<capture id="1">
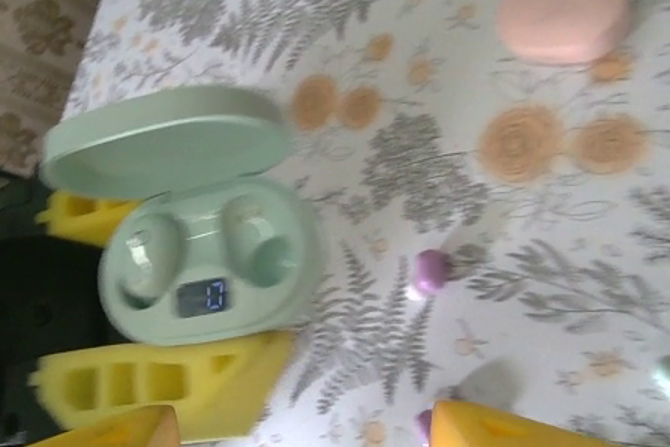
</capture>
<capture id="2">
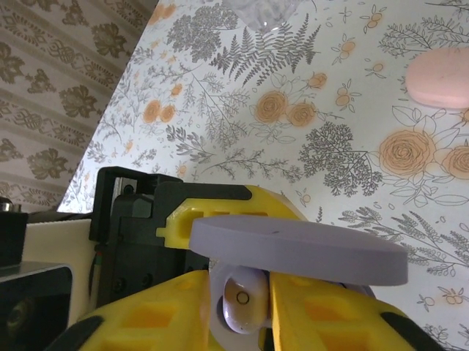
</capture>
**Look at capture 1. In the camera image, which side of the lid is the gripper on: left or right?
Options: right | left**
right

